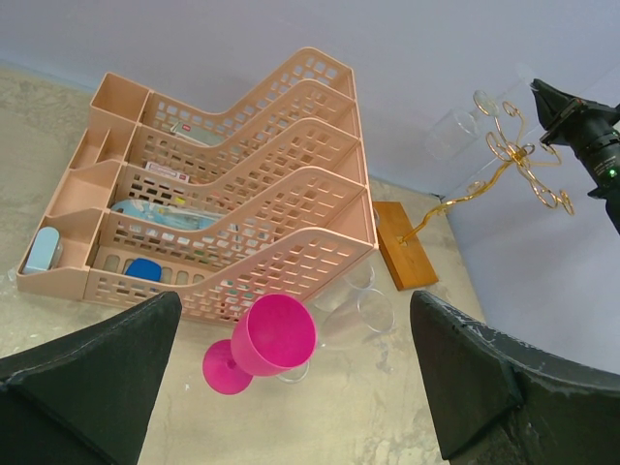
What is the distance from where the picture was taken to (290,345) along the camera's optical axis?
43.9 cm

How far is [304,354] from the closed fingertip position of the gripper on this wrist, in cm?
28.4

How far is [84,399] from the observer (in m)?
0.085

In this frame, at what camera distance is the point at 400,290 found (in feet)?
2.556

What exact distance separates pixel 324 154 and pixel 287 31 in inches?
10.92

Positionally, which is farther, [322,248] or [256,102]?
[256,102]

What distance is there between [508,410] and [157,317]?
0.104 m

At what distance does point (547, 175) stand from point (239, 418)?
0.833m

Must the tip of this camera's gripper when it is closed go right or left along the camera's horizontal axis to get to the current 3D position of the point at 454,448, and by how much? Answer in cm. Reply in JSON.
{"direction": "right", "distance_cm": 4.7}

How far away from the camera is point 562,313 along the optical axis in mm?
787

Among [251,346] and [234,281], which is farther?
[234,281]

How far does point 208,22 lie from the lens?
23.45 inches

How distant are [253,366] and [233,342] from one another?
3.6 centimetres

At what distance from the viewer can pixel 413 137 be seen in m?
0.887

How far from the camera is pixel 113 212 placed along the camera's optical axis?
452 mm

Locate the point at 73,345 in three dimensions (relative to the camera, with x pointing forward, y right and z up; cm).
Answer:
(8.8, -5.7, -2.6)

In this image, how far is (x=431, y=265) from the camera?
2.802 ft

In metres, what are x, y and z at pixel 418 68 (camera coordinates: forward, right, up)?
(0.728, 0.203, 0.326)

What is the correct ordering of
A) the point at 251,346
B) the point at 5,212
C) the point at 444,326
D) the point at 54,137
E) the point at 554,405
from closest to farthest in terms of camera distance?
the point at 554,405, the point at 444,326, the point at 251,346, the point at 5,212, the point at 54,137

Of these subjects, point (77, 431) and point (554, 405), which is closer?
point (554, 405)

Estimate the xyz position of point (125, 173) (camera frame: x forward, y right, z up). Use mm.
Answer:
(507, -257, 84)

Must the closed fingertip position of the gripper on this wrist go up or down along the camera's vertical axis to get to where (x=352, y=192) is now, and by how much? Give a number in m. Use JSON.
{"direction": "up", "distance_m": 0.075}

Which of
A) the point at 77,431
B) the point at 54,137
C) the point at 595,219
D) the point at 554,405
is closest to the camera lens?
the point at 554,405

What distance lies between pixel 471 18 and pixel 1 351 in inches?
32.86

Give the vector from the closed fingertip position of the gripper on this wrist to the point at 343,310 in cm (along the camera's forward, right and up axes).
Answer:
(29.8, 4.2, -6.3)

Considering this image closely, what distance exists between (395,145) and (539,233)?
1.268 ft

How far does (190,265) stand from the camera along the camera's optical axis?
0.558m
